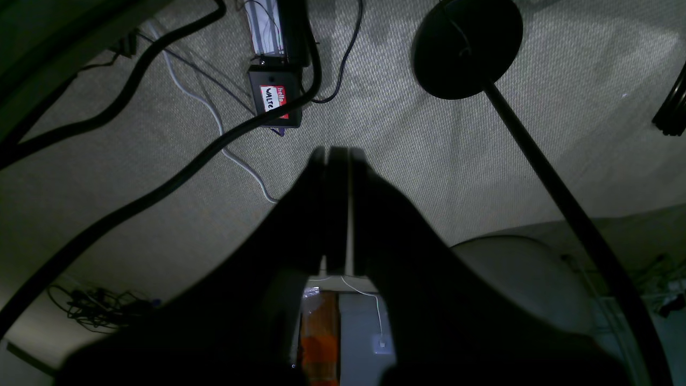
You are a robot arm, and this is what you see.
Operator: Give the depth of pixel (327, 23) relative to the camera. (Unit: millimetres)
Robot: About 396 millimetres.
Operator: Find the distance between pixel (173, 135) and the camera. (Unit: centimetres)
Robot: I'd say 52.7 centimetres.
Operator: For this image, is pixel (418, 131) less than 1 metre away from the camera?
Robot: Yes.
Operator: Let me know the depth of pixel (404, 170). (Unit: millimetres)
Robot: It's about 590 millimetres away.
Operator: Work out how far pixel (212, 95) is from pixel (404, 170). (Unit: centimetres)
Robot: Approximately 36.8 centimetres.
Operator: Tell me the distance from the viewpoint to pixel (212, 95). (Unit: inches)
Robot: It's about 18.6 inches away.
